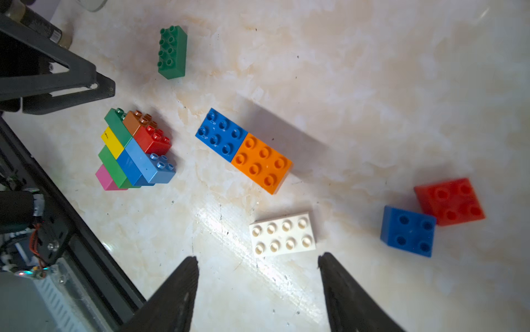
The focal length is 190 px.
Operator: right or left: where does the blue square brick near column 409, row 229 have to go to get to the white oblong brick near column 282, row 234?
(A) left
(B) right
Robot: (A) left
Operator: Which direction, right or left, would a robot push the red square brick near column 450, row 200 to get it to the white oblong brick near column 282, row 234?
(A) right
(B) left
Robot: (B) left
